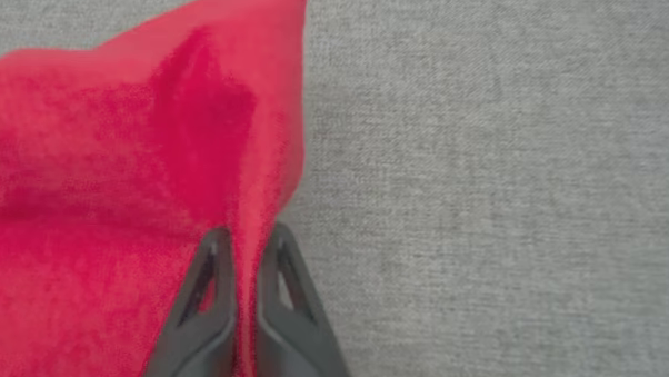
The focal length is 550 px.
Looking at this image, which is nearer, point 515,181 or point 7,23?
point 515,181

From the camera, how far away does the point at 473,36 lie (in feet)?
0.57

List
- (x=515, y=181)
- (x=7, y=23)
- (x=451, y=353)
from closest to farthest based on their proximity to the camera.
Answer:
(x=451, y=353)
(x=515, y=181)
(x=7, y=23)

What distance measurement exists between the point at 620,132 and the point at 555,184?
25mm

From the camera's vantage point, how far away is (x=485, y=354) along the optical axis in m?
0.13

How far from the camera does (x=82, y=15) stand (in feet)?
0.61

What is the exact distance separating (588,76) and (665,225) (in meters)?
0.05

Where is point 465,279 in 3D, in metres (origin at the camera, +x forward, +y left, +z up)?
(0.138, -0.030, -0.022)

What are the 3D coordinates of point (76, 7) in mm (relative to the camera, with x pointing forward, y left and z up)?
(189, 94, 67)

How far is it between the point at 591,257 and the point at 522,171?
26 mm

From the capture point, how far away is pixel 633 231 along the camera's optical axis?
145mm

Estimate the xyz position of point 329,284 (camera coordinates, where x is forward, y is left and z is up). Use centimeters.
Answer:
(13.7, 0.2, -2.4)

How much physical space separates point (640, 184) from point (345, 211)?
0.07 meters

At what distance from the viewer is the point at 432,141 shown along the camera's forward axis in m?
0.16

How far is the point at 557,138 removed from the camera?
157 millimetres

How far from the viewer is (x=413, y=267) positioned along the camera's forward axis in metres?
0.14

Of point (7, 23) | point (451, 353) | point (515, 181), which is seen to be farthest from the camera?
point (7, 23)

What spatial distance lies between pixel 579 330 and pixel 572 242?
0.02 meters

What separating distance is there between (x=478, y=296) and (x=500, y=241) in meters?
0.01

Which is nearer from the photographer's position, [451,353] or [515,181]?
[451,353]

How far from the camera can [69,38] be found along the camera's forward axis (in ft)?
0.59

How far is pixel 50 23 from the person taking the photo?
0.605 ft
